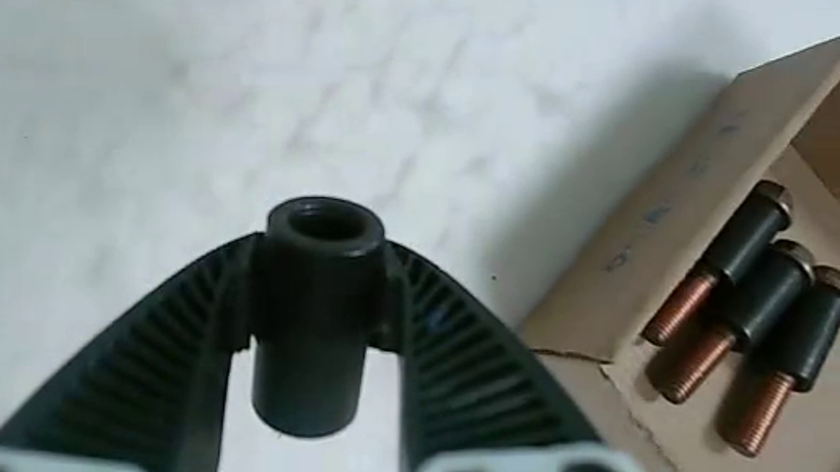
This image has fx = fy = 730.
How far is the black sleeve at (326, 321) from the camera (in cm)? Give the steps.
True size ~ 4.2 cm
Edges: (326, 197), (326, 435)
Size in pixels = 435 - 197 = 238 px
Distance from the camera = focal length * true size / size in pixels = 730 * 4.2 / 238 = 12.9 cm
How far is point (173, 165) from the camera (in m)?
0.215
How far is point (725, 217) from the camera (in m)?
0.208
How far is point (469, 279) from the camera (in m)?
0.237
